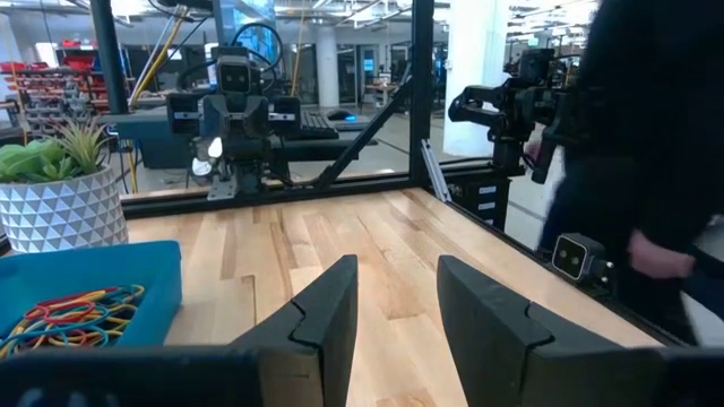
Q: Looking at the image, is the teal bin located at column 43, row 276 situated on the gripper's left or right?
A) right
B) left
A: B) left
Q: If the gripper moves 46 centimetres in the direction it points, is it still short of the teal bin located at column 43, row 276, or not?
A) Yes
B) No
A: B) No
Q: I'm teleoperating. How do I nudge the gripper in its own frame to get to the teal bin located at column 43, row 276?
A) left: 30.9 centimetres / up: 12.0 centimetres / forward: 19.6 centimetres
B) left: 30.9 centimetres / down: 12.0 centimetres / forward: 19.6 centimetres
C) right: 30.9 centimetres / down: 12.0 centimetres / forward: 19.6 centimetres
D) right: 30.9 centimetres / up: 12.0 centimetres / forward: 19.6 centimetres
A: B) left: 30.9 centimetres / down: 12.0 centimetres / forward: 19.6 centimetres
